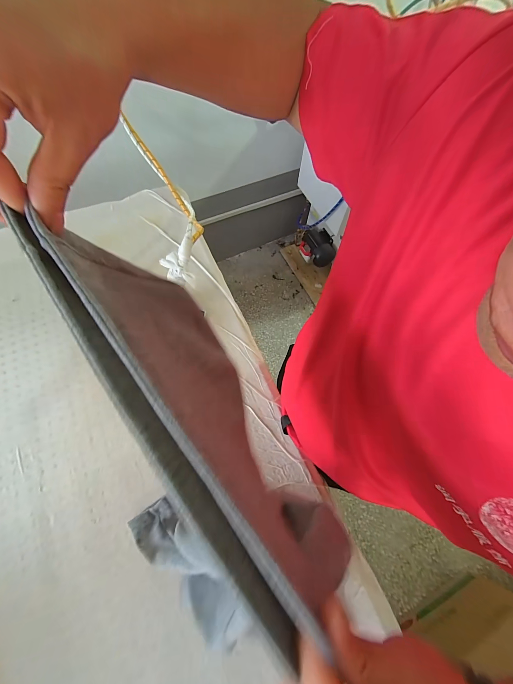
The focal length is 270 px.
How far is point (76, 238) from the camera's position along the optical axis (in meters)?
0.207

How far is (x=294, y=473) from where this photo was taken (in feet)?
1.785

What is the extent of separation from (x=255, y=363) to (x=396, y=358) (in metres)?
0.427

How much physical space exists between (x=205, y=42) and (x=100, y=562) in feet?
2.405

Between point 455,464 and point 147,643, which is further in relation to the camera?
point 147,643

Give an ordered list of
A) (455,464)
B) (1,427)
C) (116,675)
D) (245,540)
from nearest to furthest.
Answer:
(245,540) < (455,464) < (116,675) < (1,427)

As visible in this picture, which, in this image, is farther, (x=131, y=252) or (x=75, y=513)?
(x=131, y=252)

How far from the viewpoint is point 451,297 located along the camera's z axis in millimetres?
185

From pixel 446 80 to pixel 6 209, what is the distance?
0.308 metres

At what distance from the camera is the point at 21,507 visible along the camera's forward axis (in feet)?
1.731

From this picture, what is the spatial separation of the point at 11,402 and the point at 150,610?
0.507 m

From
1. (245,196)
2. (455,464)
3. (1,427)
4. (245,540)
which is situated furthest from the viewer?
(245,196)

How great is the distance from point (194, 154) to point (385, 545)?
1936 mm

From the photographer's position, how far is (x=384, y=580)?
46.67 inches

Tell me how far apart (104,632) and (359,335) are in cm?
63.7

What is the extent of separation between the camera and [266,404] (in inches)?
23.65

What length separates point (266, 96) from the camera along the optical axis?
0.915 feet

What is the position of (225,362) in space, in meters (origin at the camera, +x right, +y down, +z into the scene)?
(-0.036, 0.024, 0.316)

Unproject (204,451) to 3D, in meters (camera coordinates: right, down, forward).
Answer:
(-0.030, 0.065, 0.158)

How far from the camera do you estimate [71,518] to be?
20.52 inches

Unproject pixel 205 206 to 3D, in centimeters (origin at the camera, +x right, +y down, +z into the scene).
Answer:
(-24.2, -66.0, 129.2)

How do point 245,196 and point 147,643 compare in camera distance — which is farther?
point 245,196

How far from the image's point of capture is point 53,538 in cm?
50.4
